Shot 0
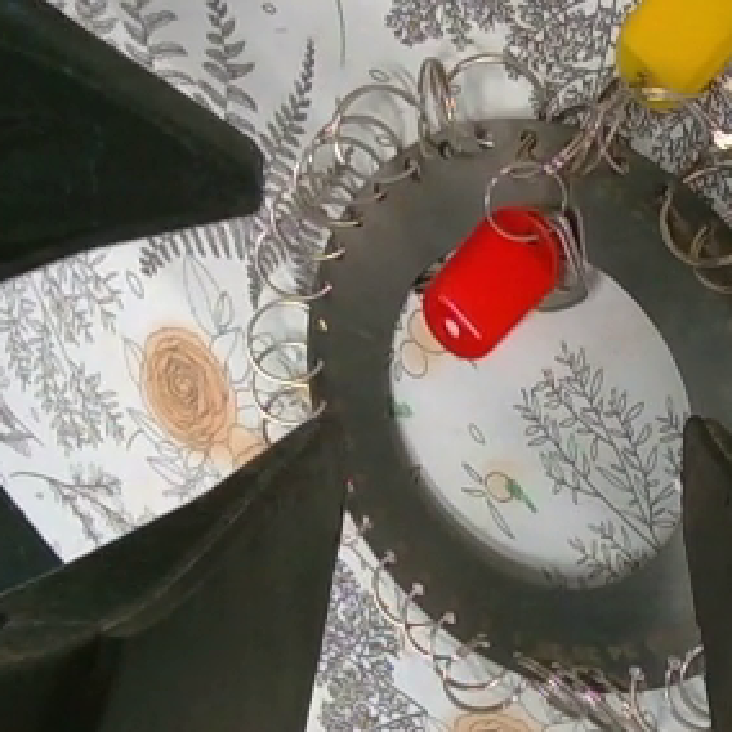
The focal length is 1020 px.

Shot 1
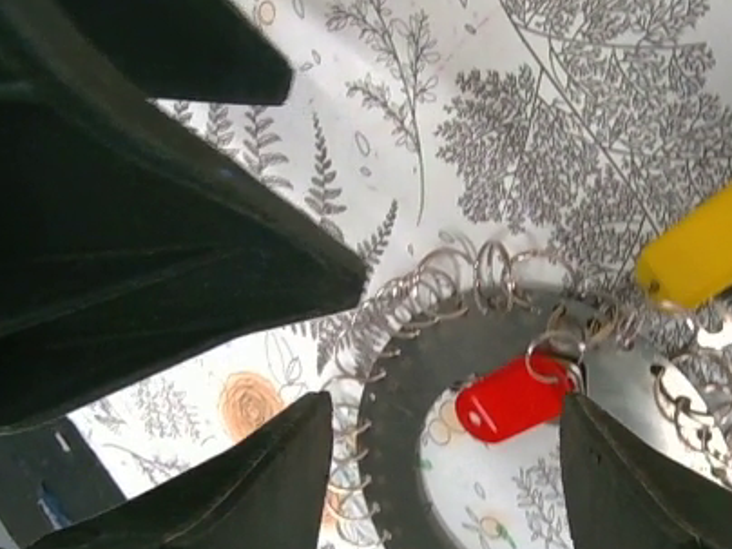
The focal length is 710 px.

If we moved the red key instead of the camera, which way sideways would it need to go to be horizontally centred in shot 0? Left.
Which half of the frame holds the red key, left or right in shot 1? Right.
